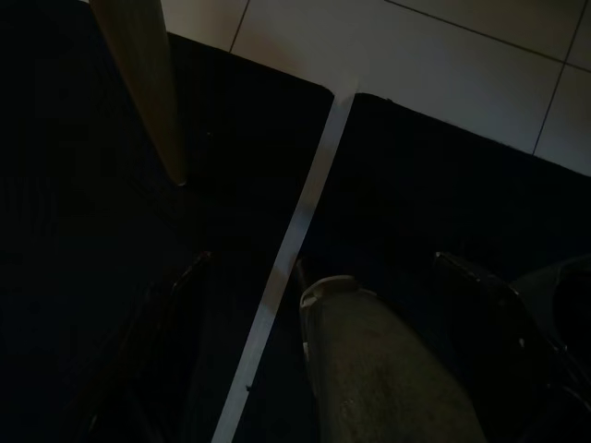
<question>Please report the distance between the lens and the surface at <416, 36>.
(a) 5.3 in
(b) 21.6 in
(c) 10.7 in
(d) 43.7 in</question>
<answer>b</answer>
<question>What's the distance between the surface at <281, 256> and the surface at <226, 410>?
(a) 9.2 in
(b) 13.1 in
(c) 26.4 in
(d) 18.6 in</question>
<answer>a</answer>
<question>From where this photo was taken, how far away is the surface at <142, 303>?
(a) 1.7 in
(b) 1.0 in
(c) 3.1 in
(d) 0.5 in</question>
<answer>c</answer>
<question>depth from camera for the surface at <324, 92>
(a) 33.9 in
(b) 21.2 in</question>
<answer>b</answer>
<question>Give the depth of the surface at <281, 256> relative to the camera.
(a) 10.6 in
(b) 21.0 in</question>
<answer>b</answer>
<question>Estimate depth: the surface at <226, 410>.
(a) 10.6 in
(b) 20.8 in
(c) 5.3 in
(d) 41.1 in</question>
<answer>b</answer>
